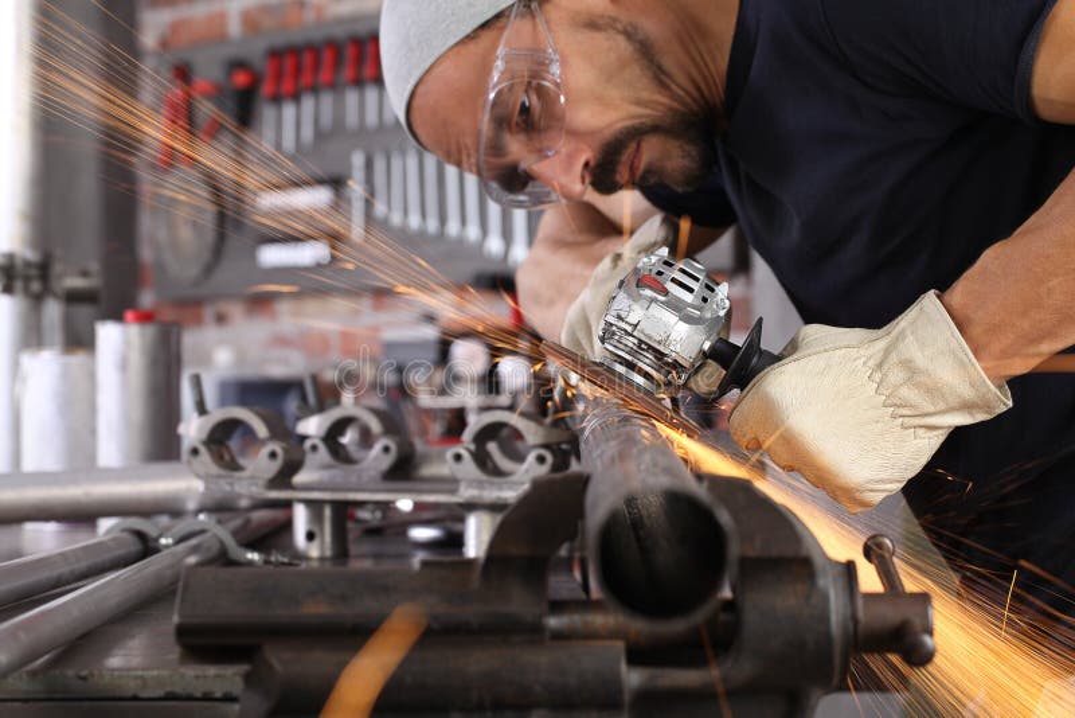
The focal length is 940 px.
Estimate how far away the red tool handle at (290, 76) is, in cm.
425.8
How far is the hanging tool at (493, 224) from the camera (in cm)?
392.0
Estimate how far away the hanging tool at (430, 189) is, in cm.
409.0
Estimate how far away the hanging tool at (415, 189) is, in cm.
410.5
